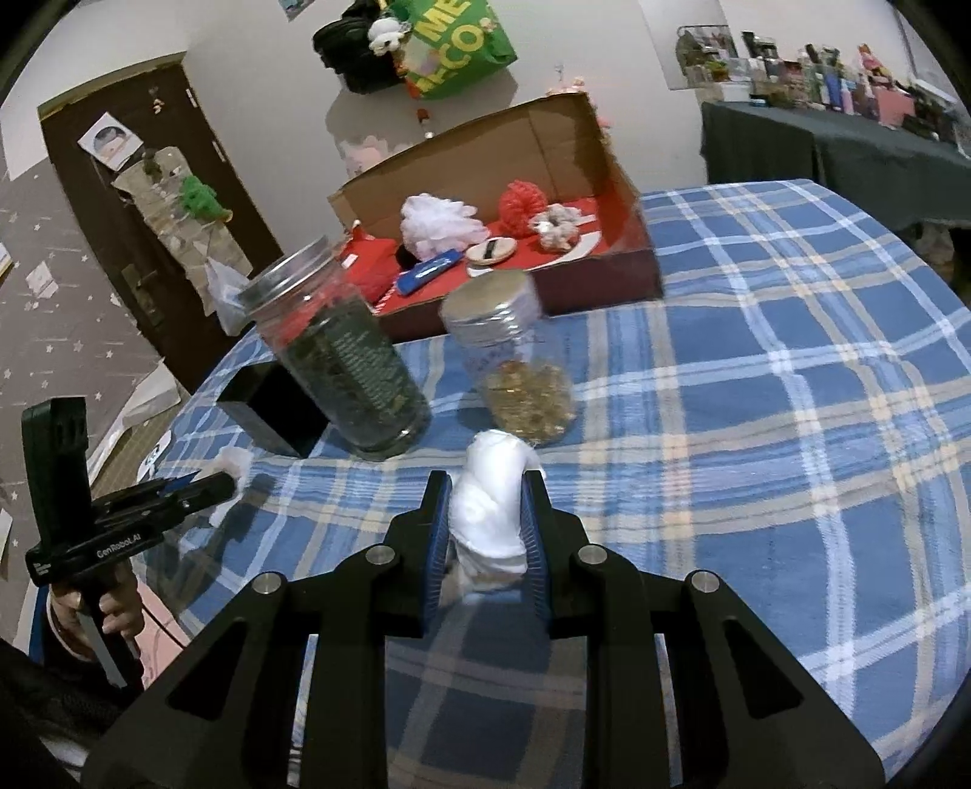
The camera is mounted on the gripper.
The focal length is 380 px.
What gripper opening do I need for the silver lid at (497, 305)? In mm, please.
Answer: Something like 38 mm.
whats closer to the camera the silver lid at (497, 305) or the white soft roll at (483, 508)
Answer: It looks like the white soft roll is nearer.
